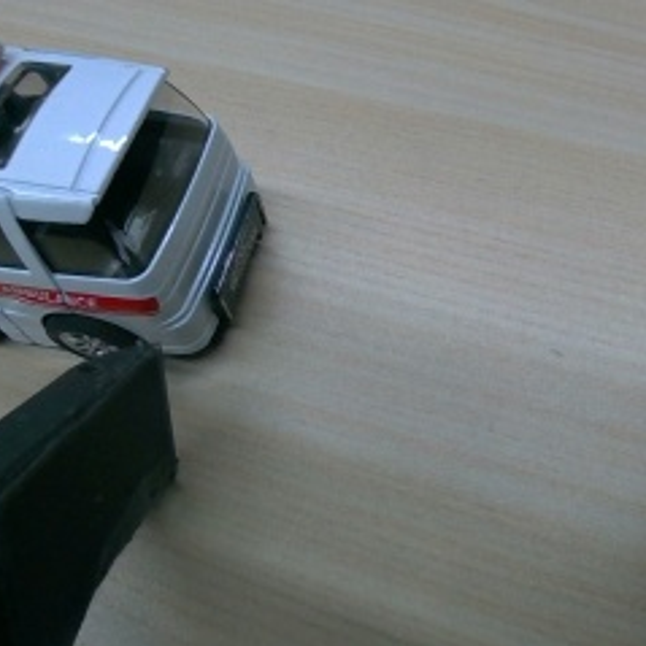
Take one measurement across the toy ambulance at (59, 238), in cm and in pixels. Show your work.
Real size ≈ 4.9 cm
Endpoints: (42, 343), (91, 58)
Size in the image = √((91 - 42)² + (343 - 58)²) = 289 px
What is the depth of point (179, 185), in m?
0.09
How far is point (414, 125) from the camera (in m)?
0.13
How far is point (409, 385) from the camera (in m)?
0.10
